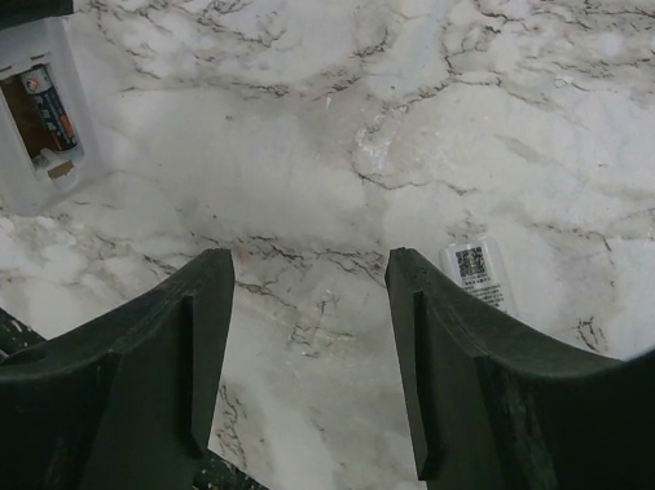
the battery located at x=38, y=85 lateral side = Left
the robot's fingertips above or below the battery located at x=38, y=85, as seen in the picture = Below
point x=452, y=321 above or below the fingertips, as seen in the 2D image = Below
